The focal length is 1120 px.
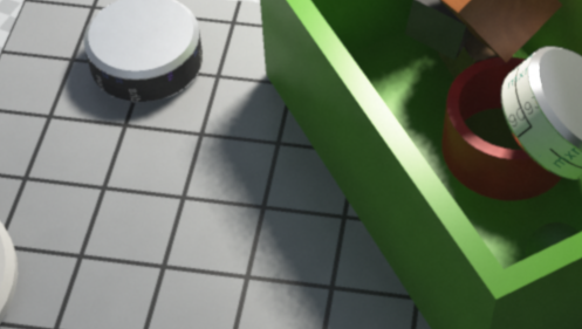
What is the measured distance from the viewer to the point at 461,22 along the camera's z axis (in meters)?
0.76

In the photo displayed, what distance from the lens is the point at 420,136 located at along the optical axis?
81.0cm

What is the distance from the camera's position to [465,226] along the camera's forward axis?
0.62 metres

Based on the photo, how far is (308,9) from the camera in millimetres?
727

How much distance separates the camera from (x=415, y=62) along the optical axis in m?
0.85

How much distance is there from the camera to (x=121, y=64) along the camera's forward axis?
818 mm

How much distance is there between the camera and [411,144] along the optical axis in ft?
2.16
